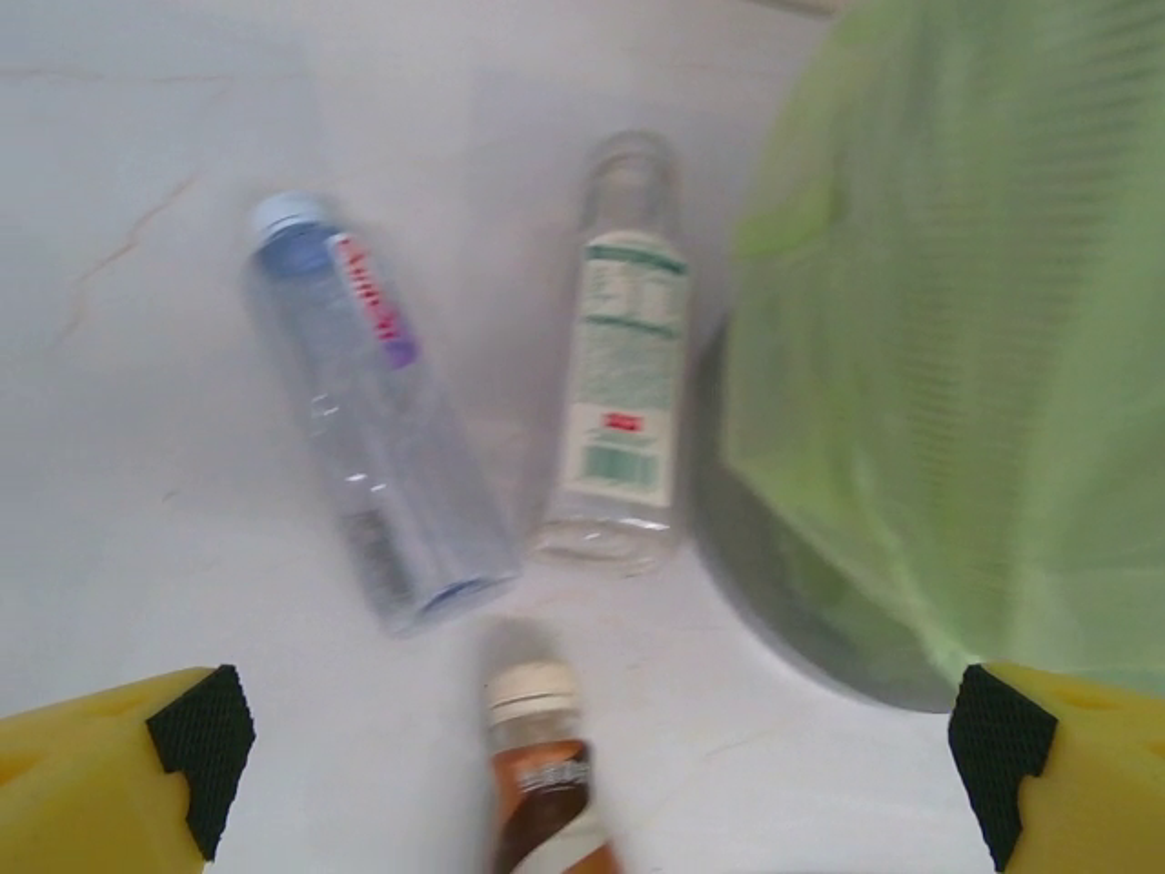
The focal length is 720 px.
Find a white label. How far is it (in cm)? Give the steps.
Position in the image: (628, 345)
Edge pixels: (572, 361), (681, 372)
Size in pixels = √((681 - 572)² + (372 - 361)²) = 110 px
Actual size ≈ 4.1 cm
Distance = focal length × actual size / size in pixels = 720 × 4.1 / 110 = 26.8 cm
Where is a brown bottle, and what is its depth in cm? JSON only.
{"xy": [552, 833], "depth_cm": 22.0}
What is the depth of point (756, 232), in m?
0.206
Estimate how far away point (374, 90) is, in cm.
36.9
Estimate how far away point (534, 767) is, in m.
0.232
